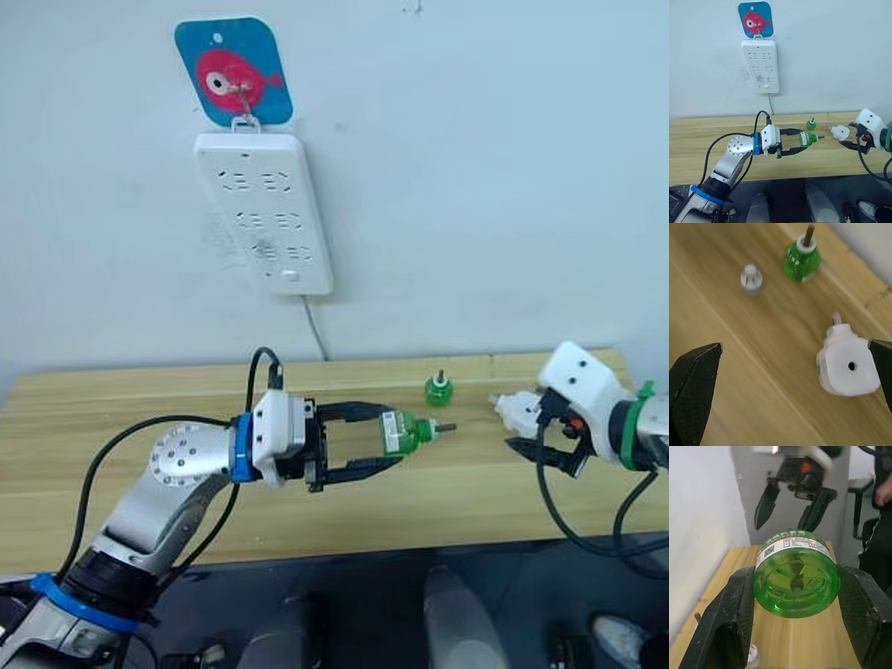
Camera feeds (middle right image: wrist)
Width of the small whitish cap @ column 751, row 278 please. Give it in centimeters.
2.8 centimeters
distance camera the small whitish cap @ column 751, row 278
Give it in centimeters.
24.6 centimeters
